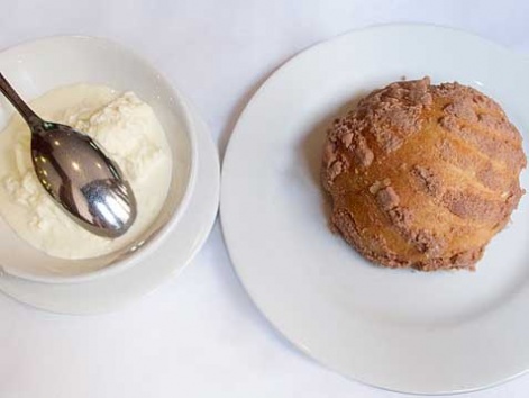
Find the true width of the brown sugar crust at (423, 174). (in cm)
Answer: 10.5cm
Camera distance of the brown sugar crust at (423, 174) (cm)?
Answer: 62.3cm
